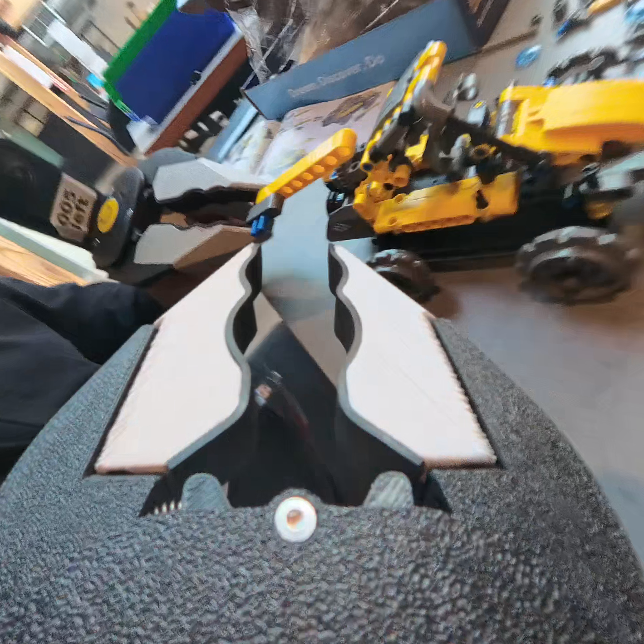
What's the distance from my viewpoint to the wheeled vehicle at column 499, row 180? Approximately 17.3 cm.
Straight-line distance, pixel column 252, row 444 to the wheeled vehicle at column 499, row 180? About 16.5 cm apart.
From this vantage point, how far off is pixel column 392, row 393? Depth: 7.9 cm.
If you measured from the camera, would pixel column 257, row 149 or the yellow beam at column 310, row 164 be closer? The closer one is the yellow beam at column 310, row 164.
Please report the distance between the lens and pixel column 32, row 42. It's about 431.5 cm away.
